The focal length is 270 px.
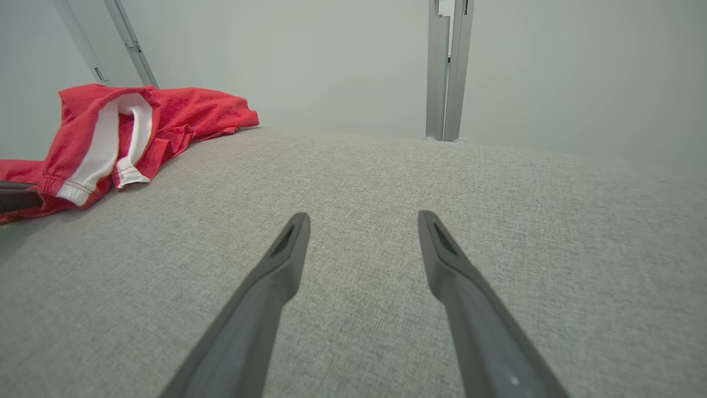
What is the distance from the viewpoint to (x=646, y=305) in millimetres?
113

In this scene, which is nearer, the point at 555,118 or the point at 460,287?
the point at 460,287

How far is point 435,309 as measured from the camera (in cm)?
12.5

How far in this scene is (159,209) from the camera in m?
0.228

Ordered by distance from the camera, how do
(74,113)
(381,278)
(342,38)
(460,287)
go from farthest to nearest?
(342,38) → (74,113) → (381,278) → (460,287)

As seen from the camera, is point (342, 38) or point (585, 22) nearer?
point (585, 22)

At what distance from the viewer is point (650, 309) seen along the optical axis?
111mm

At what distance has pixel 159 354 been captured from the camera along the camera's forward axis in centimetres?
12.5

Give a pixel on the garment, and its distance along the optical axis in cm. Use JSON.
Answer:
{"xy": [154, 121], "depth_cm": 31.4}

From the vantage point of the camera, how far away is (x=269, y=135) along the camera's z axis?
1.228 ft

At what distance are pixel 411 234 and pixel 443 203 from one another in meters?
0.041

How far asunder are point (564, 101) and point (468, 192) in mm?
418

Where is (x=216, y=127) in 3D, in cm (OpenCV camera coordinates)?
(-19.2, -9.8, 38.1)

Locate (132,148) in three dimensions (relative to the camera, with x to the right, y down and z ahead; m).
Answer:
(-0.223, -0.049, 0.270)

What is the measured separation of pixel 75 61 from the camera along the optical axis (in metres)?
0.634

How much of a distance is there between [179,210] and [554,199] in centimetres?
28.2

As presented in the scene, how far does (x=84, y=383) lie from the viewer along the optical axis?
4.62 inches

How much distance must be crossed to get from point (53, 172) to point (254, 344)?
29.5 cm
